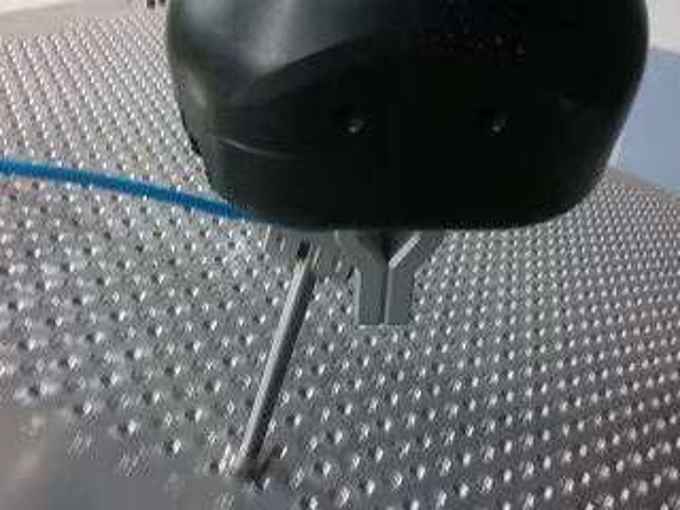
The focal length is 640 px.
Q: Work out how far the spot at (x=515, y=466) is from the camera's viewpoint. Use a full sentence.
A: The camera sees the spot at (x=515, y=466) at a depth of 30.9 centimeters.
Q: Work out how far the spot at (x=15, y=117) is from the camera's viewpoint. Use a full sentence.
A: The camera sees the spot at (x=15, y=117) at a depth of 46.0 centimeters.
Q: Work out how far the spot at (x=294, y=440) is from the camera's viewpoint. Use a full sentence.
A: The camera sees the spot at (x=294, y=440) at a depth of 28.3 centimeters.
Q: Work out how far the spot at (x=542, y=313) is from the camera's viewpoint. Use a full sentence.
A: The camera sees the spot at (x=542, y=313) at a depth of 44.4 centimeters.
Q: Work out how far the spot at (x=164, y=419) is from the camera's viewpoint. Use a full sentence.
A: The camera sees the spot at (x=164, y=419) at a depth of 27.3 centimeters.
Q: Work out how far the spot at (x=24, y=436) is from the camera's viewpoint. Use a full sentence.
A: The camera sees the spot at (x=24, y=436) at a depth of 24.5 centimeters.
